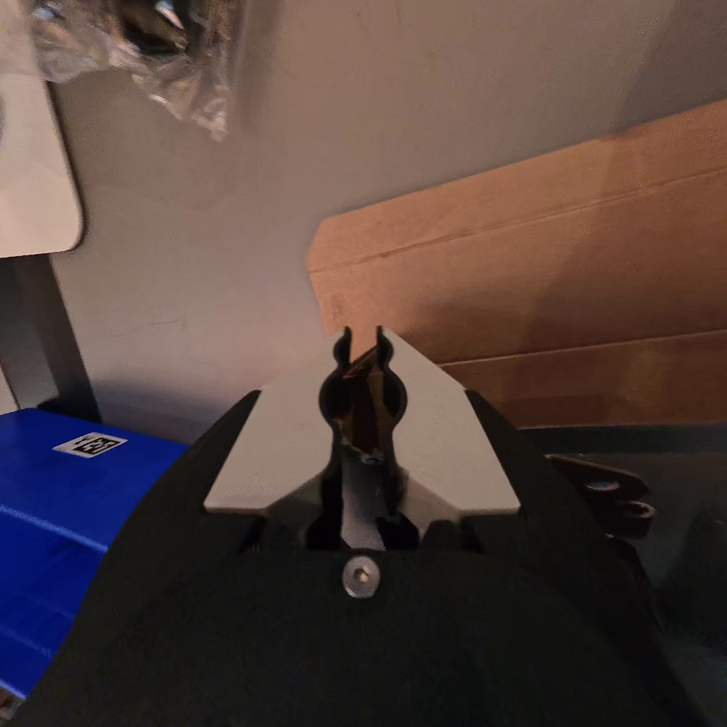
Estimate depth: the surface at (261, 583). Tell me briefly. 5 cm, roughly.
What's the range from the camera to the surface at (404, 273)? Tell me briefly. That's 18 cm.
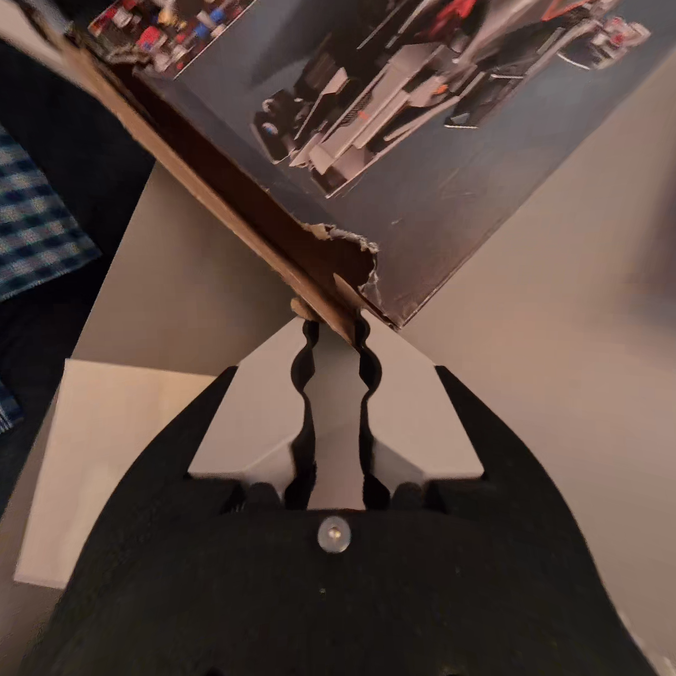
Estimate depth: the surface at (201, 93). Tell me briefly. 16 cm, roughly.
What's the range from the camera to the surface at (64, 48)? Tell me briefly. That's 16 cm.
